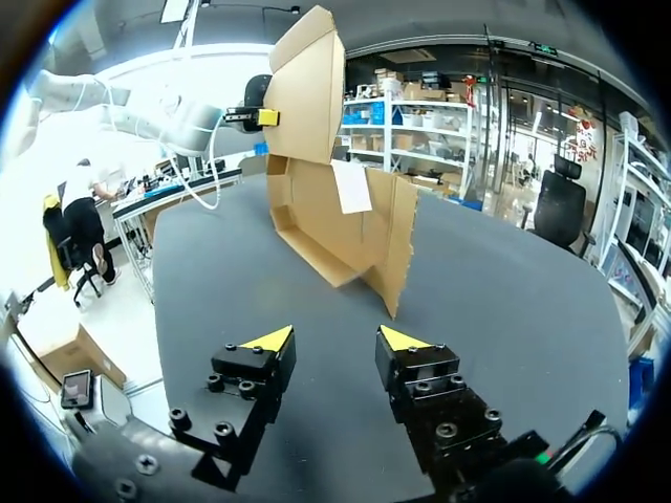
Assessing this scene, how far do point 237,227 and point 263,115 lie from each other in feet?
0.763

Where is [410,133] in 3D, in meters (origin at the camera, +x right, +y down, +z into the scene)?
(0.973, -1.588, 2.553)

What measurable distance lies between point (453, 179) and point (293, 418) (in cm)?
284.8

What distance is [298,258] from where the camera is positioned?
1.037 feet

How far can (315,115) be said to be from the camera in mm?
188

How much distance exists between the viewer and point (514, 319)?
0.190m

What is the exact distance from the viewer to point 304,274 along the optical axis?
0.926ft

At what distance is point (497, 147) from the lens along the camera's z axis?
6.184 ft

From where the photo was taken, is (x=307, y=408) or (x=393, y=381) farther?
(x=307, y=408)

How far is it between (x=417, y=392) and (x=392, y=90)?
3.253 meters

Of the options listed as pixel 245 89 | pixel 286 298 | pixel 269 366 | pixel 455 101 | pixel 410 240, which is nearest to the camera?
pixel 269 366

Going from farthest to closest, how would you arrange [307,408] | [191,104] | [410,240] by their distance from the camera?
[191,104]
[410,240]
[307,408]

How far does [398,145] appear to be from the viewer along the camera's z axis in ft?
8.927

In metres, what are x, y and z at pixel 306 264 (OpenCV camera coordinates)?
(-0.043, 0.018, 0.301)

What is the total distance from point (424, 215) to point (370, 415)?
427mm

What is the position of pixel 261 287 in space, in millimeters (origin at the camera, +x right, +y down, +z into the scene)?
(-93, 44, 256)

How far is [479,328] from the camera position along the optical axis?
0.188 m

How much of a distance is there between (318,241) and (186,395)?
0.928 ft

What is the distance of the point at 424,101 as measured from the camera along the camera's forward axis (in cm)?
207.2

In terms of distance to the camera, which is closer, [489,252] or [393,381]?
[393,381]

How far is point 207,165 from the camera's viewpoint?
1279mm

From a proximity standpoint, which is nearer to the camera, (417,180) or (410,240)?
(410,240)

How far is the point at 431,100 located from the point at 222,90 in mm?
2807
